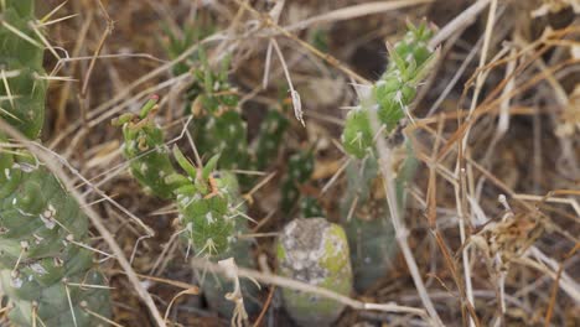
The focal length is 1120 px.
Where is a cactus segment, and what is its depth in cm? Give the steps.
Pixel: (372, 217)
Endpoints: (361, 292), (397, 149)
Span in pixels = √((397 − 361)² + (292 − 149)²) = 147 px
Real span ≈ 8.0 cm
Depth = focal length × real span ÷ span in pixels = 1120 × 8.0 ÷ 147 = 61.0 cm
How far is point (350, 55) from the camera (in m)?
0.793
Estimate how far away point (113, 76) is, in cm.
73.0
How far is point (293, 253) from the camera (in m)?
0.566
